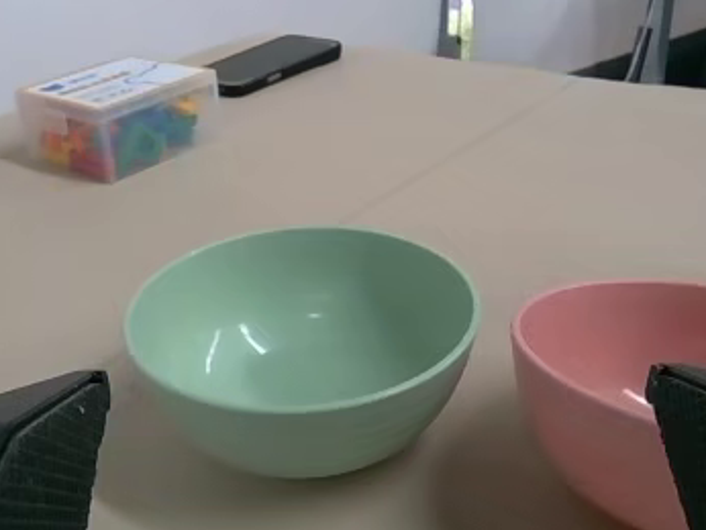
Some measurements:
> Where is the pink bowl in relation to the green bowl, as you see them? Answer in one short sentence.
The pink bowl is to the right of the green bowl.
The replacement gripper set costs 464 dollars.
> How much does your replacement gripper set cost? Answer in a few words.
464 dollars
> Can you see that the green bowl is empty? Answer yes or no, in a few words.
Yes, it is empty.
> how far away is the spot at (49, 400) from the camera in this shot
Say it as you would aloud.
three inches
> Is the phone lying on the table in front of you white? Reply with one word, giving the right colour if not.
Black
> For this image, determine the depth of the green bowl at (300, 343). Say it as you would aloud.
fourteen inches
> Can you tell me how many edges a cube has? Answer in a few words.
Twelve edges
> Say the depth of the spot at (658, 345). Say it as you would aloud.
twelve inches
